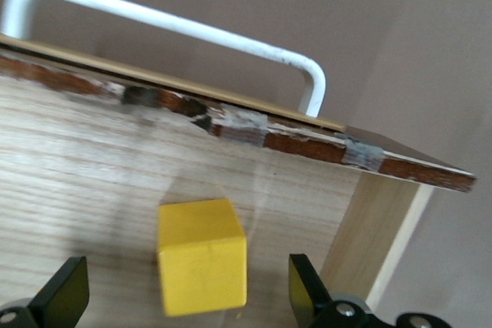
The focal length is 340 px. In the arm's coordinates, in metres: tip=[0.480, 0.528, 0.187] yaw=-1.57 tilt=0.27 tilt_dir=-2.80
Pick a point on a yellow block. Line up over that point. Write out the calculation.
Yellow block: at (203, 243)
Going straight down, the gripper lands at: (184, 189)
Offset right in the picture ~ 0.009 m
Offset up in the picture ~ -0.006 m
Picture right, in the arm's axes = (cos(yaw), sin(yaw)) = (cos(-1.57), sin(-1.57)) = (0.001, -1.000)
Picture up, in the arm's axes = (-sin(yaw), cos(yaw)) = (1.000, 0.001)
Move = offset right * picture right + offset up * picture up = 0.009 * (0.001, -1.000) + (-0.006) * (1.000, 0.001) = (-0.006, -0.009) m
Goal = tip + move = (0.480, 0.528) + (-0.006, -0.009) = (0.474, 0.519) m
Length of the move = sqrt((-0.006)**2 + (-0.009)**2) = 0.011 m
Lined up before moving (within 0.02 m)? 0.011 < 0.02, so yes
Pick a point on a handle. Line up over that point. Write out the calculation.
Handle: at (18, 7)
Going straight down, the gripper lands at: (184, 189)
Offset right in the picture ~ -0.072 m
Offset up in the picture ~ 0.115 m
Picture right, in the arm's axes = (cos(yaw), sin(yaw)) = (cos(-1.57), sin(-1.57)) = (0.001, -1.000)
Picture up, in the arm's axes = (-sin(yaw), cos(yaw)) = (1.000, 0.001)
Move = offset right * picture right + offset up * picture up = -0.072 * (0.001, -1.000) + 0.115 * (1.000, 0.001) = (0.115, 0.072) m
Goal = tip + move = (0.480, 0.528) + (0.115, 0.072) = (0.595, 0.600) m
Length of the move = sqrt(0.115**2 + 0.072**2) = 0.136 m
Lined up before moving (within 0.02 m)? 0.136 >= 0.02, so no
